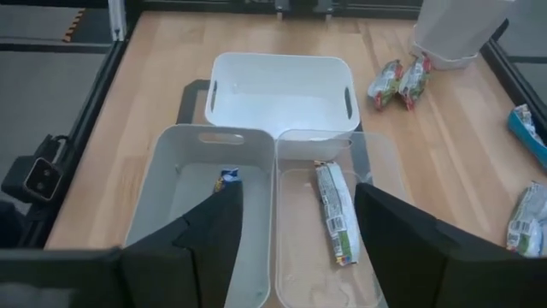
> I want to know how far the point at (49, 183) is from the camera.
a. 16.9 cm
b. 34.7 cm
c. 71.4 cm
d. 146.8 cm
b. 34.7 cm
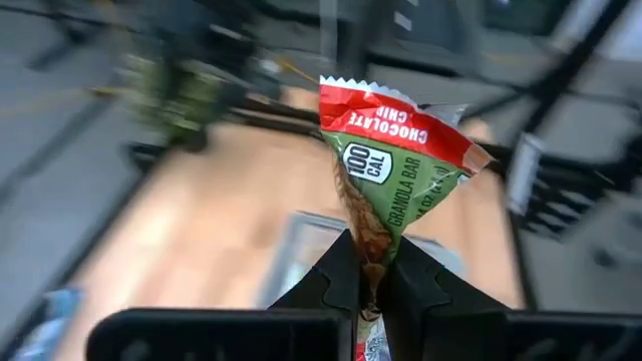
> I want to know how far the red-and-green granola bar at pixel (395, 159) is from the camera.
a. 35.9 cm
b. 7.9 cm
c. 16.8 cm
b. 7.9 cm
